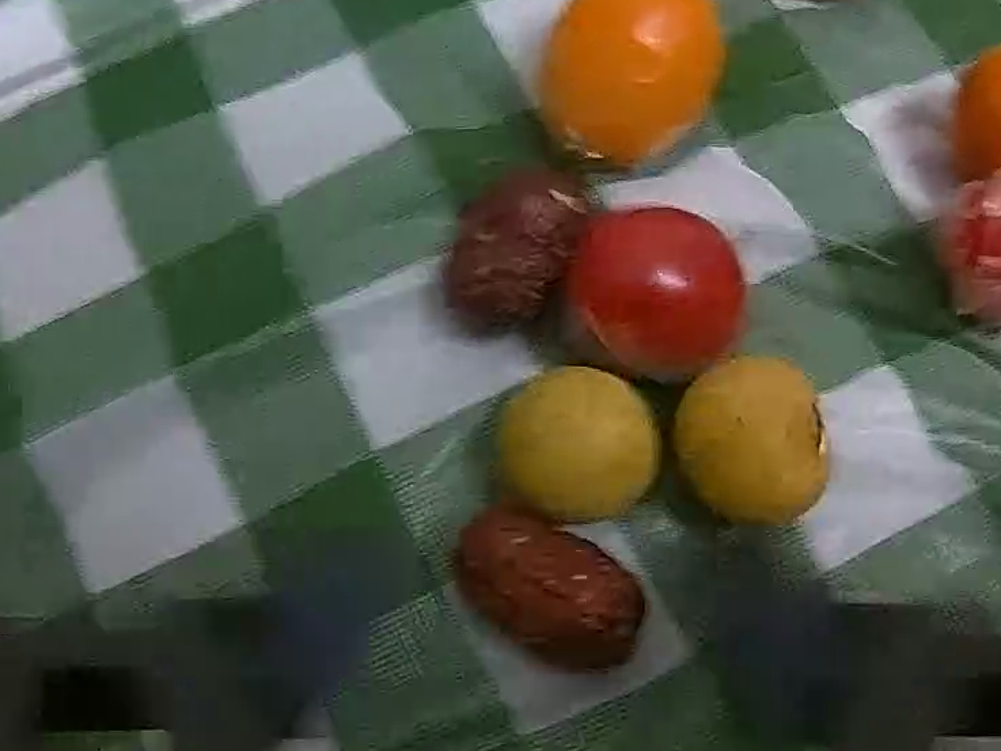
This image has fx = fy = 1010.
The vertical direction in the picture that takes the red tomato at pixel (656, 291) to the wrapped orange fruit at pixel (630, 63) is up.
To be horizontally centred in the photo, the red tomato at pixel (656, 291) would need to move left.
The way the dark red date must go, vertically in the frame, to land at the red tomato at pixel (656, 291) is up.
